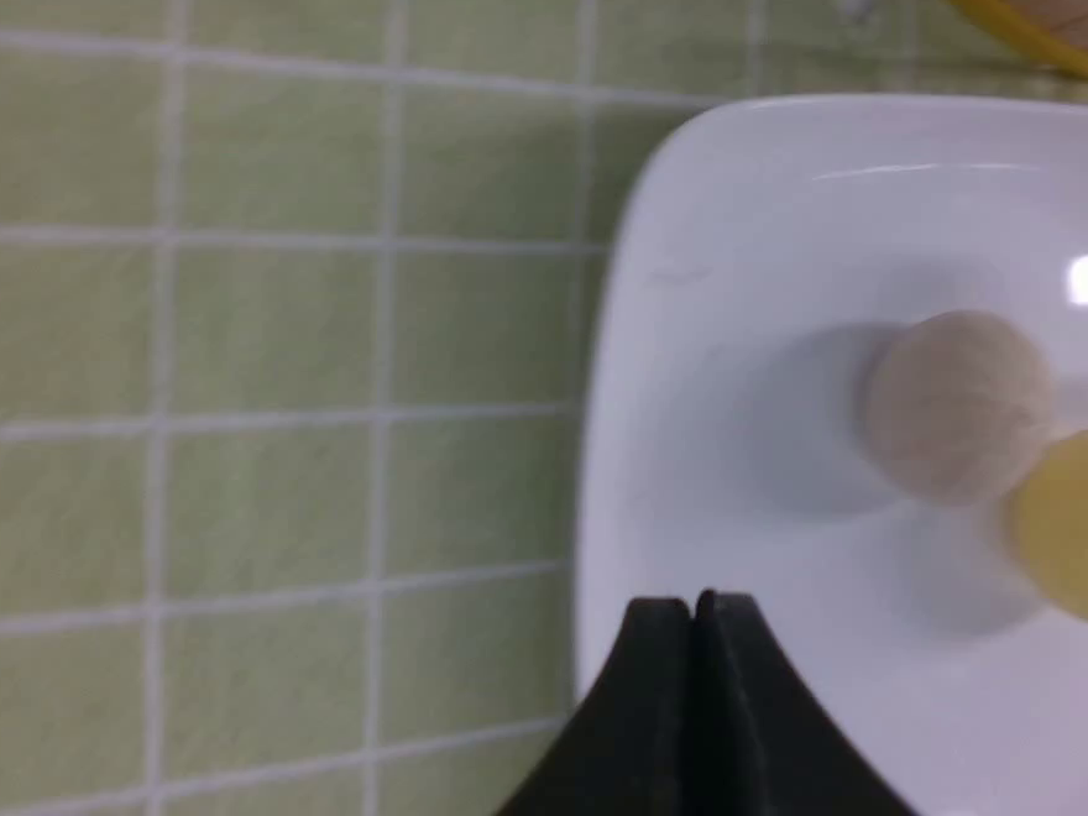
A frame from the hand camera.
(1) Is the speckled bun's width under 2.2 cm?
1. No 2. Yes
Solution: 1. No
